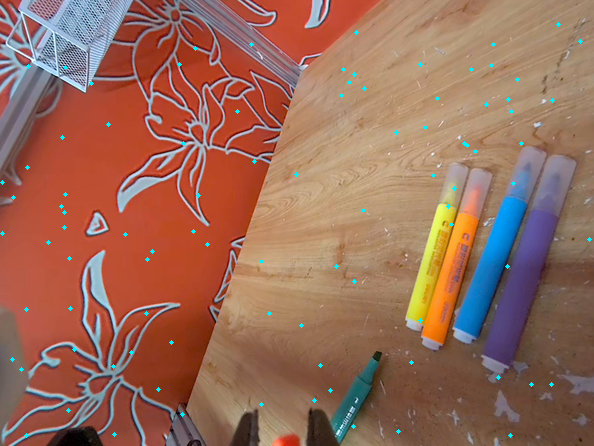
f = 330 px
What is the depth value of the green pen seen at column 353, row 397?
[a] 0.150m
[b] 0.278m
b
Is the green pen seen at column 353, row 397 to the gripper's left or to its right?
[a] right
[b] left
a
